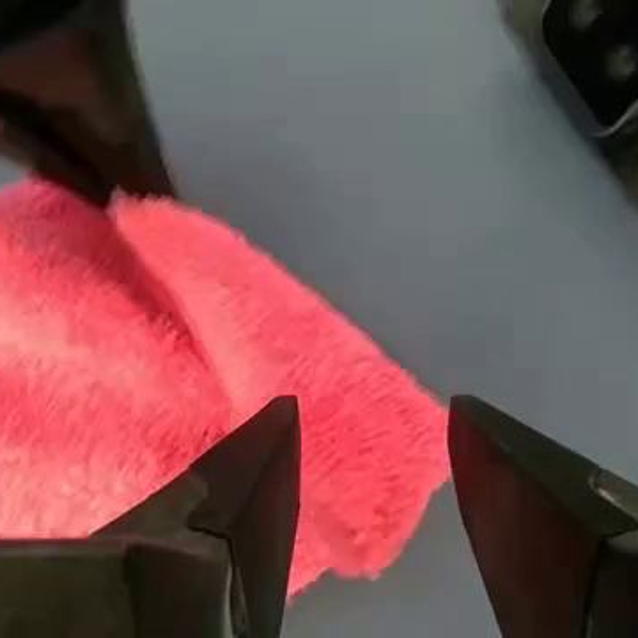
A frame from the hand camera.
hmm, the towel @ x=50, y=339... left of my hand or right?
Left.

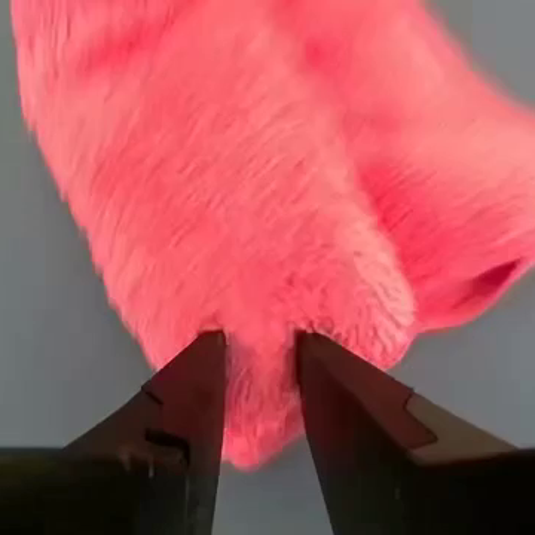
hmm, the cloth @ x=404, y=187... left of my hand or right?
Right.

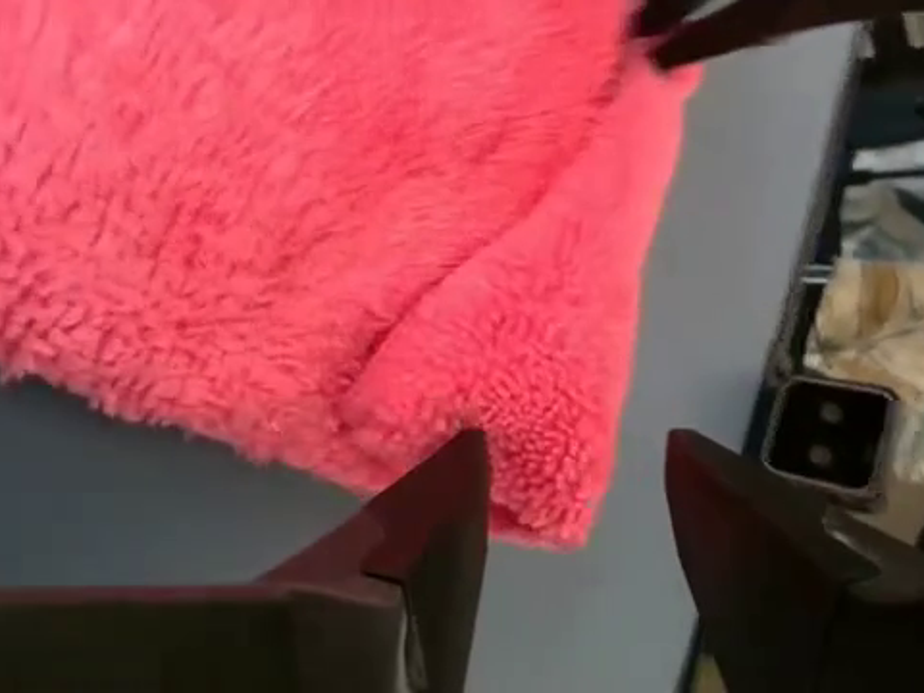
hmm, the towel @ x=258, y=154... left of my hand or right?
Left.

